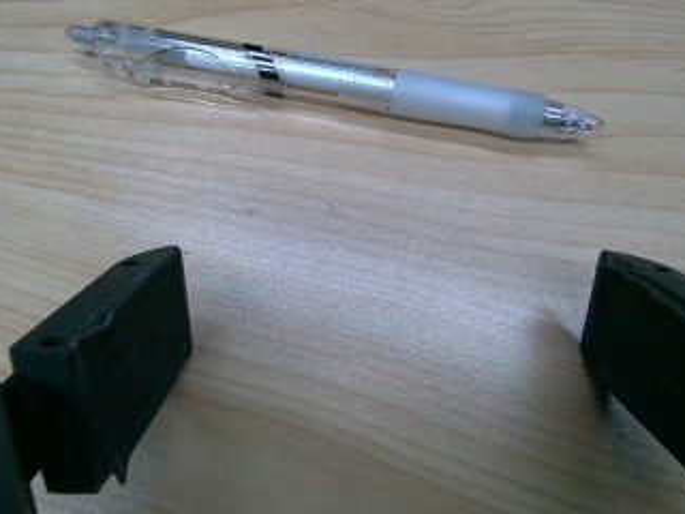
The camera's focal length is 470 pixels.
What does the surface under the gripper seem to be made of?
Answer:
Wood, or something with a wood-grain finish.
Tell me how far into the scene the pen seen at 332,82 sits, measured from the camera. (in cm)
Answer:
12.2 centimetres
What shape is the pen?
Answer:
It is long and thin, with a pointed tip at one end.
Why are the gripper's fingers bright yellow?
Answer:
They aren't yellow; they're black.
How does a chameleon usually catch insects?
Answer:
It shoots out its long, sticky tongue to grab them.
